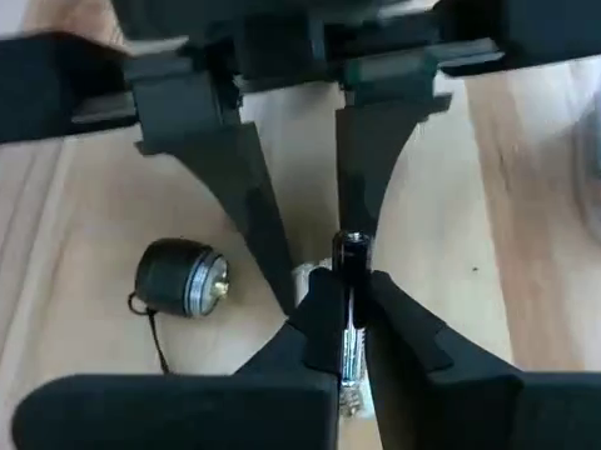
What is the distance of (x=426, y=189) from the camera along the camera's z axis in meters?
0.178

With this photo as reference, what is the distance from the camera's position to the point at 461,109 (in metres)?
0.195

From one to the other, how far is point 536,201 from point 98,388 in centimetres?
18.4

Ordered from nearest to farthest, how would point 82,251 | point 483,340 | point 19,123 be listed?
point 19,123, point 483,340, point 82,251

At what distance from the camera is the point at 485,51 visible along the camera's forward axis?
127 mm

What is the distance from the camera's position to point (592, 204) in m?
0.160

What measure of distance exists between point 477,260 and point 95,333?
0.155m

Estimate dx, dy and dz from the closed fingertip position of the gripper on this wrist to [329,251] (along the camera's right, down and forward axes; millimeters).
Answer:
(-5, -8, 62)

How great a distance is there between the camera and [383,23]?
12.7 cm

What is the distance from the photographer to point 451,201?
0.175m

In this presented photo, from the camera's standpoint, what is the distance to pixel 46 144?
20.0cm

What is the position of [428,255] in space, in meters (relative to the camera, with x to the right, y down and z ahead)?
(0.053, 0.013, 0.166)

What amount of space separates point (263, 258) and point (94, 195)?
0.094 metres

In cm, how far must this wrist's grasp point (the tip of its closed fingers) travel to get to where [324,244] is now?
6.4

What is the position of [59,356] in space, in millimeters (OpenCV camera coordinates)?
(-91, 50, 159)

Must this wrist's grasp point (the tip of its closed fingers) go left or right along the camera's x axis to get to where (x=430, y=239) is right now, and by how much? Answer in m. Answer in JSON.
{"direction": "right", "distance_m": 0.038}

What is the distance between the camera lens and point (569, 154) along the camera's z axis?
18.1 centimetres

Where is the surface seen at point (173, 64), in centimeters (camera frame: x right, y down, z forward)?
(-3.6, -4.6, 12.0)

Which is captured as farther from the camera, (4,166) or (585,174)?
(4,166)

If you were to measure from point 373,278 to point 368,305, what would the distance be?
0.014 m

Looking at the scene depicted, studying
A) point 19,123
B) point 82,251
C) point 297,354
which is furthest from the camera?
point 82,251

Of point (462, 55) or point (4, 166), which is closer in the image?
point (462, 55)

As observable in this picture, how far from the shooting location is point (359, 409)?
0.143 m

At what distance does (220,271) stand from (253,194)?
0.125ft

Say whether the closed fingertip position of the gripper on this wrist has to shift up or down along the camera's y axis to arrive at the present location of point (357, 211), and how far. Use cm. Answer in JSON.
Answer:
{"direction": "up", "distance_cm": 2.3}
